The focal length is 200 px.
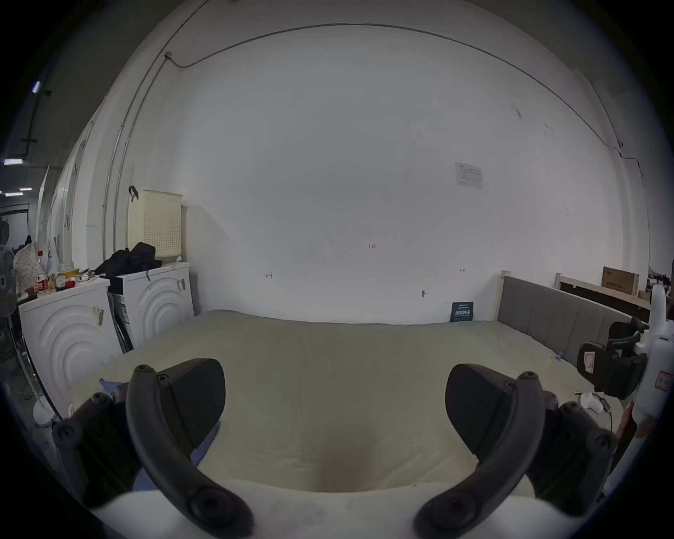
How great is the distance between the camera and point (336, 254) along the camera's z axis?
1171 millimetres

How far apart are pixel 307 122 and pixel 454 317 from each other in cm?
160.4

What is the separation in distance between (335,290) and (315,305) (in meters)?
0.160

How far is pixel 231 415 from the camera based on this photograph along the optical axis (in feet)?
1.338

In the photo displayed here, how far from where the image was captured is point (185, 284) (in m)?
1.102

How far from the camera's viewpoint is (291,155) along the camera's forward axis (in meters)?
1.099

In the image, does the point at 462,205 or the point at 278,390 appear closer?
the point at 278,390

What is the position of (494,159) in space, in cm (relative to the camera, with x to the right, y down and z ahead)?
(113.1, -80.6, 99.3)

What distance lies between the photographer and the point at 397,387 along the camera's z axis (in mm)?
578

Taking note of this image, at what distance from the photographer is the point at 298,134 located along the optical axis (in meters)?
1.074

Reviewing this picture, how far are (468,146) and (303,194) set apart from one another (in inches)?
46.43

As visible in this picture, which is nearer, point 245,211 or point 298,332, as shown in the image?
point 298,332

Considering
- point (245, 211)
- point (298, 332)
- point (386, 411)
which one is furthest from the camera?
point (245, 211)

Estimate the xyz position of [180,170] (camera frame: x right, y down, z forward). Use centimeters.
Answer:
(-129.0, -82.0, 116.3)

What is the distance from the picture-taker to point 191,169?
3.798ft

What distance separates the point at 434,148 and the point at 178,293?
1.908m

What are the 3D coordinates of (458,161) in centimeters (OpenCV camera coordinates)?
(80.1, -71.9, 103.2)

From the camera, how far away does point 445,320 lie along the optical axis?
1.177 meters

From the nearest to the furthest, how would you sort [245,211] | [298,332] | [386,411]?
[386,411], [298,332], [245,211]

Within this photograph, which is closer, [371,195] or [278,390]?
[278,390]

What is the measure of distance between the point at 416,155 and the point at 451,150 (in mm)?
270

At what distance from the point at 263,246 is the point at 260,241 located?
0.127 ft

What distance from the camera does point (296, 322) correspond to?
45.17 inches
